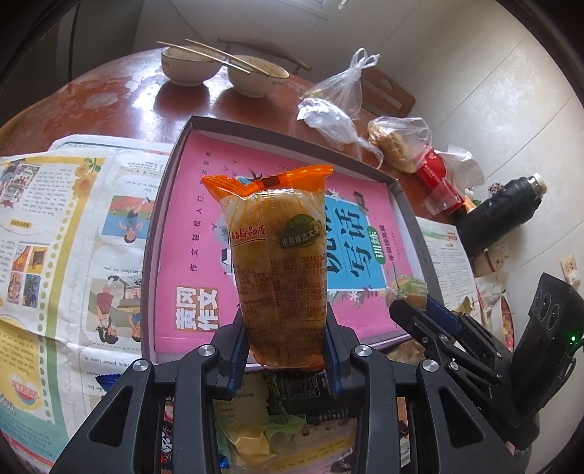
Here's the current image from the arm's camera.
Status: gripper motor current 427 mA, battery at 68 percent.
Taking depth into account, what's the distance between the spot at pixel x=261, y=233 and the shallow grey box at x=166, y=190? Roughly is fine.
~12 cm
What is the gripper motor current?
427 mA
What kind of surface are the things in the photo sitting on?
A cluttered brown table
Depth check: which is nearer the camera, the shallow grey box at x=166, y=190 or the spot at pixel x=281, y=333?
the spot at pixel x=281, y=333
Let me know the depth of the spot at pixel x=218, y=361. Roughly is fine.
~8 cm
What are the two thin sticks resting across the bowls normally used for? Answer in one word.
Eating
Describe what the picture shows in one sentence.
A black gripper holds an orange and clear plastic package above a shallow tray with a pink and blue printed lining, on a table with printed papers, bowls and plastic bags around it.
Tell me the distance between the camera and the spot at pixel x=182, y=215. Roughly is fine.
~17 cm
